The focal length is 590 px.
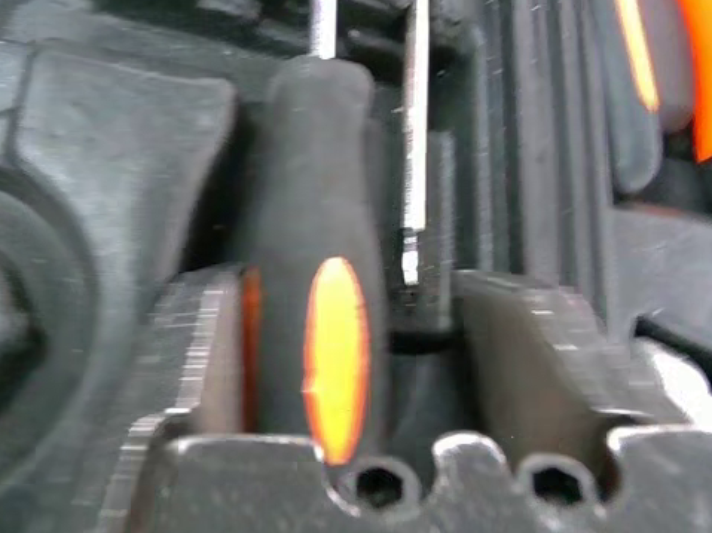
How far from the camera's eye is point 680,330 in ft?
0.411

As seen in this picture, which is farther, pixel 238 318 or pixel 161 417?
pixel 238 318

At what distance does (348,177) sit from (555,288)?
0.110 ft

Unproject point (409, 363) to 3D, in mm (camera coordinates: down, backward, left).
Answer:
(17, -103, -9)

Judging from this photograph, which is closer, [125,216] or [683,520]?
[683,520]

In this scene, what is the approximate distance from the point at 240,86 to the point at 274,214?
42mm

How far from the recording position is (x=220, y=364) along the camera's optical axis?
2.57 inches

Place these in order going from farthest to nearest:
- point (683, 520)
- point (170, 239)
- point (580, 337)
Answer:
point (170, 239) → point (580, 337) → point (683, 520)

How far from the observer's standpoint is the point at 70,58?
0.092m

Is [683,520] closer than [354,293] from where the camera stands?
Yes

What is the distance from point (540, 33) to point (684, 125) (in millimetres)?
51

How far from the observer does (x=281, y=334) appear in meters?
0.079

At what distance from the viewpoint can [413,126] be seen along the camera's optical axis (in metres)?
0.120

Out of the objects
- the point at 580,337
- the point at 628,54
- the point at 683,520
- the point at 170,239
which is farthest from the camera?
the point at 628,54

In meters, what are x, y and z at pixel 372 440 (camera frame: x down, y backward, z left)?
(0.024, -0.080, -0.002)

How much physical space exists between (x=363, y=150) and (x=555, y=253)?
44 millimetres

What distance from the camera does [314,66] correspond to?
0.307 ft

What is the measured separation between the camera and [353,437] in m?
0.078

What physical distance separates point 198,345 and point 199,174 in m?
0.042

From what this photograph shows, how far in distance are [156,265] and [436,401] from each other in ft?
0.176

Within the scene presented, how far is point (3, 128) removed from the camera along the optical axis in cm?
8.6

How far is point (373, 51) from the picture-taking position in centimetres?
12.4

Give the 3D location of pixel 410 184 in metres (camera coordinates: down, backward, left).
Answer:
(-0.016, -0.116, -0.011)
